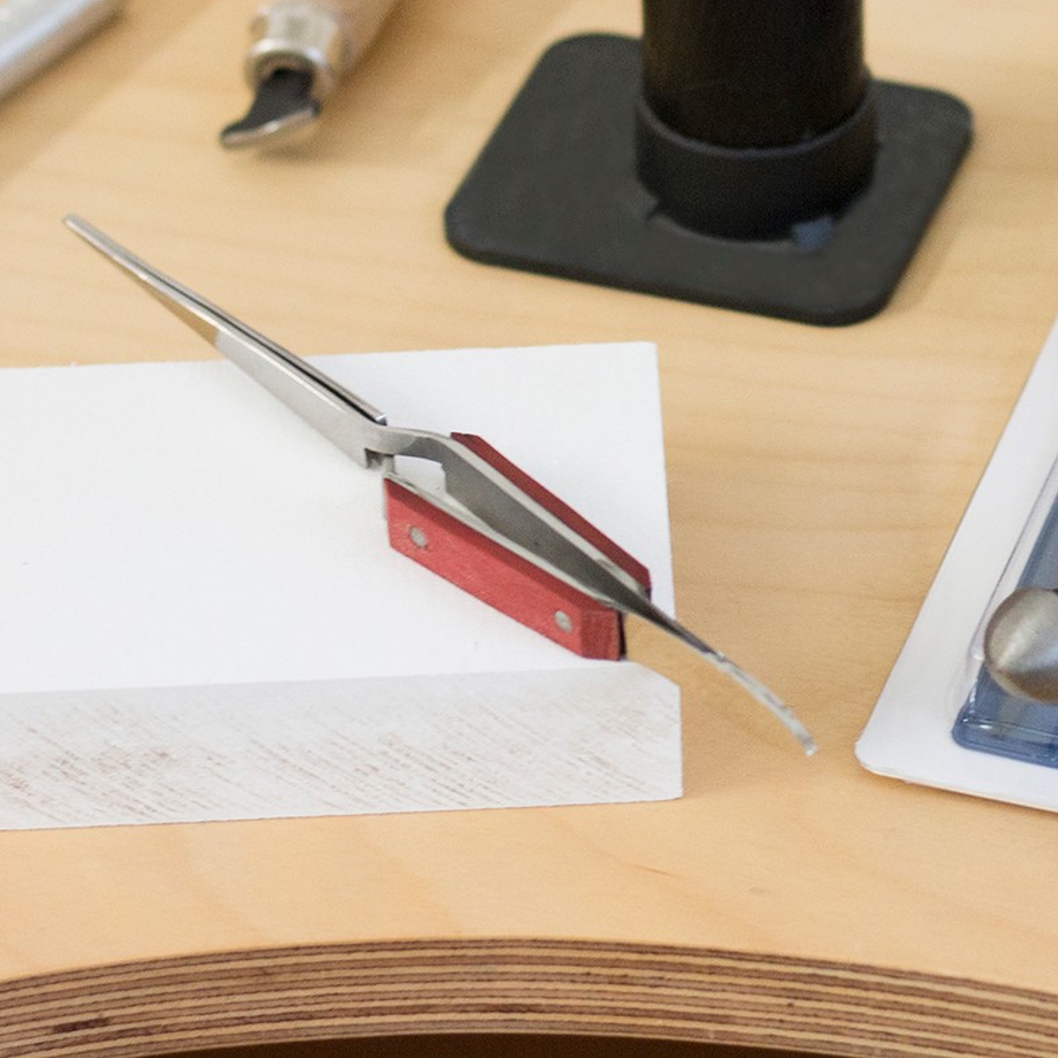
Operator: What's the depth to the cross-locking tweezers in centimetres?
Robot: The camera sees the cross-locking tweezers at a depth of 64.1 cm.
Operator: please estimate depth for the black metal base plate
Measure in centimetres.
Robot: The black metal base plate is at a depth of 74.7 cm.
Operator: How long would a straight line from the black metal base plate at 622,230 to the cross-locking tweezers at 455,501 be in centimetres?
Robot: As the crow flies, the black metal base plate at 622,230 to the cross-locking tweezers at 455,501 is 11.7 cm.
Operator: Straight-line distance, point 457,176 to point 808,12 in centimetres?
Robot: Measured point to point, point 457,176 and point 808,12 are 9.9 cm apart.
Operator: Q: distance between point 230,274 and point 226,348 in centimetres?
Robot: Measured in 3D, the distance from point 230,274 to point 226,348 is 7.4 cm.
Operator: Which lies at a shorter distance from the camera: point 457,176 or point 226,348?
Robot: Between point 457,176 and point 226,348, the one more in the foreground is point 226,348.
